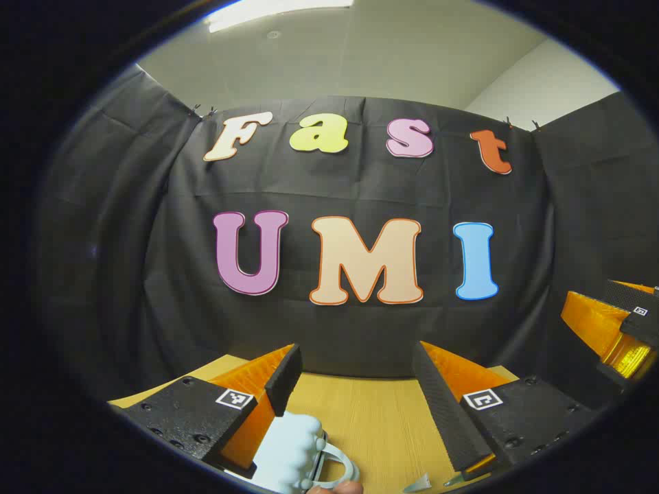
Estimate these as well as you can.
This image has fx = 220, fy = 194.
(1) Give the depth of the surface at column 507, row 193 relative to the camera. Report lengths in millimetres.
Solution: 621
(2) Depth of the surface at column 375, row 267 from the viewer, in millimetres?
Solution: 645
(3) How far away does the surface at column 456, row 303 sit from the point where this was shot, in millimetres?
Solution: 604
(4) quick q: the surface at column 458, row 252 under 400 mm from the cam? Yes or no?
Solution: No
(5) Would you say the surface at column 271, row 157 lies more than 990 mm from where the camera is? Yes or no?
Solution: No
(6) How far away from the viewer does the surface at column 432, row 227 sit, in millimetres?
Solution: 640
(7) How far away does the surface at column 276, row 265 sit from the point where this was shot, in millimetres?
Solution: 681
